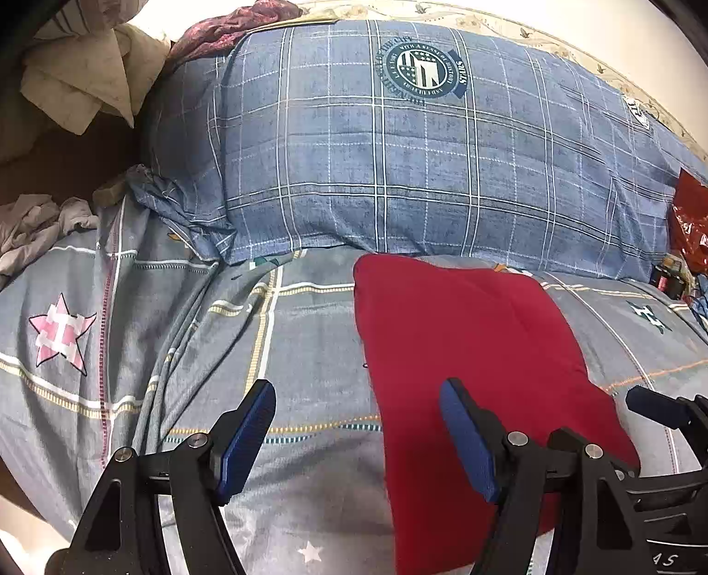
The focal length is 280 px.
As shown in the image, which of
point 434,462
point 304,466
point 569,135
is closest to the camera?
point 434,462

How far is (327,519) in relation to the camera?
142mm

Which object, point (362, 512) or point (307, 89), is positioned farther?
point (307, 89)

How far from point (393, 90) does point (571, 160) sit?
1.147ft

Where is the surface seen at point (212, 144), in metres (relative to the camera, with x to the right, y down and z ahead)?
(-0.230, -0.237, 0.387)

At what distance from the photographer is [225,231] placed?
0.440m

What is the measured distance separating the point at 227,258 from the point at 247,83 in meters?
0.318

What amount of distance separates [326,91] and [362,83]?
6.1 centimetres

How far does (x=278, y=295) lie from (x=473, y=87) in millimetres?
463

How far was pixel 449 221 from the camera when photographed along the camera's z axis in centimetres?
43.5

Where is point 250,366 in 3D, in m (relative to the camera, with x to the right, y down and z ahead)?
(-0.101, 0.075, 0.259)

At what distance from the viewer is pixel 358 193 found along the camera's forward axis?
42.4 centimetres

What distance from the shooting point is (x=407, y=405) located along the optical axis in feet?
0.527

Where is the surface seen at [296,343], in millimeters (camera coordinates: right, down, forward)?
(-59, 56, 285)

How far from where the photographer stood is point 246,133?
41.1cm

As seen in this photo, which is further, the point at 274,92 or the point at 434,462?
the point at 274,92

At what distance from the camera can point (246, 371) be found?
253 millimetres

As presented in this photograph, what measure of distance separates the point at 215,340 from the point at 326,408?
14.7 centimetres

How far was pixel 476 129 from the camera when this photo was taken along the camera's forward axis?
0.396m

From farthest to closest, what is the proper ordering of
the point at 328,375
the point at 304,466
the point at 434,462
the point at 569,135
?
the point at 569,135, the point at 328,375, the point at 304,466, the point at 434,462

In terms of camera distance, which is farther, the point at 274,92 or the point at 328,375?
the point at 274,92

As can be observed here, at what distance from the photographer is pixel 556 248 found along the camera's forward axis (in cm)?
43.2

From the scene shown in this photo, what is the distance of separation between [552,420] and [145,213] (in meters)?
0.548
